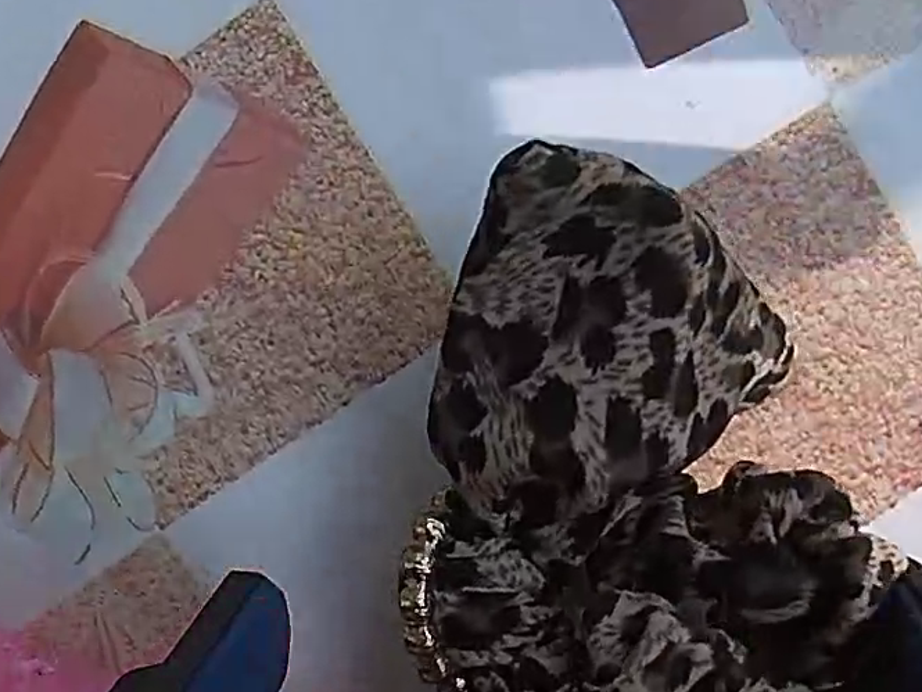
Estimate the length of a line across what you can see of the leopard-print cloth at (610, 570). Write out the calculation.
Real size ≈ 6.1 cm
Edges: (431, 567), (892, 575)
Size in the image = √((892 - 431)² + (575 - 567)²) = 461 px
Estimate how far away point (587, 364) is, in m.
0.101
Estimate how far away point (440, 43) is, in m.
0.124
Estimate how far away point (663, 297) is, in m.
0.101
